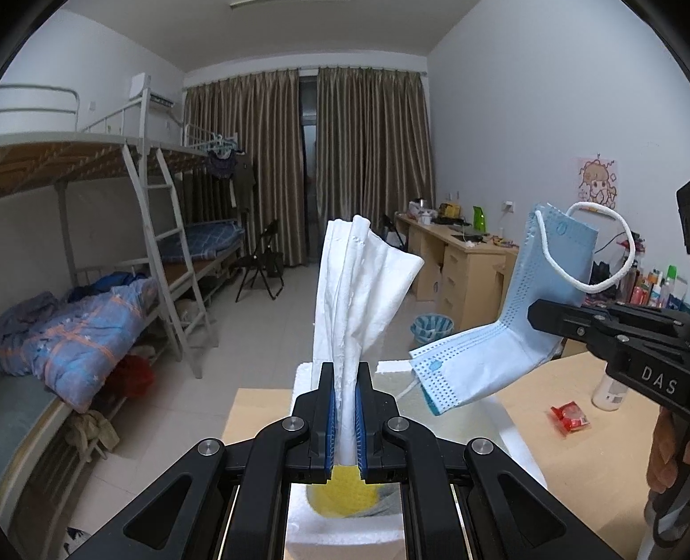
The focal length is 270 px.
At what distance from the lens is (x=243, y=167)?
9.350ft

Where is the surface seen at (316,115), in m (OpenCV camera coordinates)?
(-0.344, -2.060, 2.966)

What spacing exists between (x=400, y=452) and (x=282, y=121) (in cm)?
362.3

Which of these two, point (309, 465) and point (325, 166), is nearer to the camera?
point (309, 465)

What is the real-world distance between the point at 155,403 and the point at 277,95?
347.2 cm

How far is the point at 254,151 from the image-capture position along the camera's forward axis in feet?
9.955

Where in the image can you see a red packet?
(571, 418)

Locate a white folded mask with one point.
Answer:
[359, 296]

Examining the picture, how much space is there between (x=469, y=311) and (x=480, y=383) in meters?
1.646

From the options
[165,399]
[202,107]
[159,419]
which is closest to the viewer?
[159,419]

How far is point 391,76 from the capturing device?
281.4 cm

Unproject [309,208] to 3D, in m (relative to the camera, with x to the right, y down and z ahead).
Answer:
(-0.474, -0.960, 3.563)

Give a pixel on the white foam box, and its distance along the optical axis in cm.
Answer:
(514, 438), 15.0 cm

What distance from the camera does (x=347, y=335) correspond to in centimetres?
11.1

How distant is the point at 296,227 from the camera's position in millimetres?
3401

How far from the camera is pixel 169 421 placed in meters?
1.091

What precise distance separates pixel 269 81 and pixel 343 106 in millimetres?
1044

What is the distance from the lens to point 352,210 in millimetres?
3304

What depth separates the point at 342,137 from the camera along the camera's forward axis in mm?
3039

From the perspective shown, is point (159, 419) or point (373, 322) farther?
point (159, 419)
